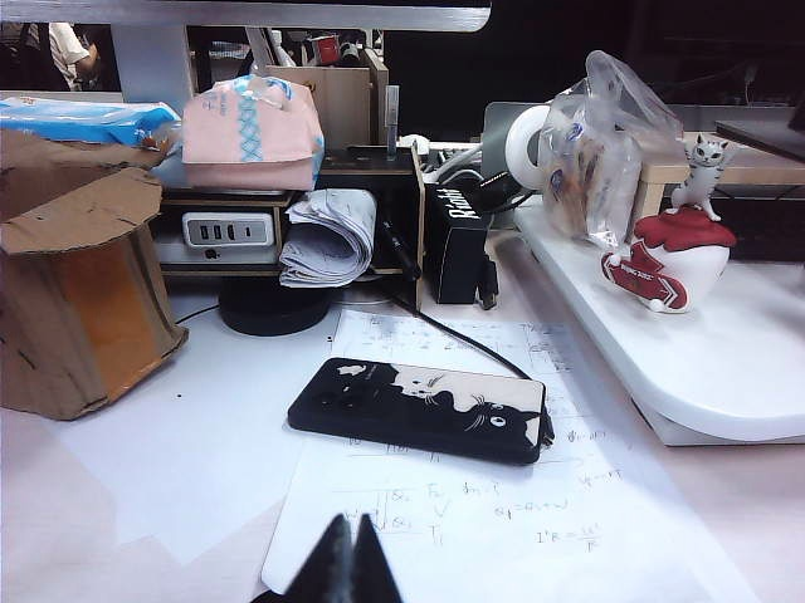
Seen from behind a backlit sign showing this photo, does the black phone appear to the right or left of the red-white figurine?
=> right
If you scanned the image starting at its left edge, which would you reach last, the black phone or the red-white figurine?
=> the red-white figurine
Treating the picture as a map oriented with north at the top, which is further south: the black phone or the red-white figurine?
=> the black phone
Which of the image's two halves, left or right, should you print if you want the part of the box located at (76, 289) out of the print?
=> right
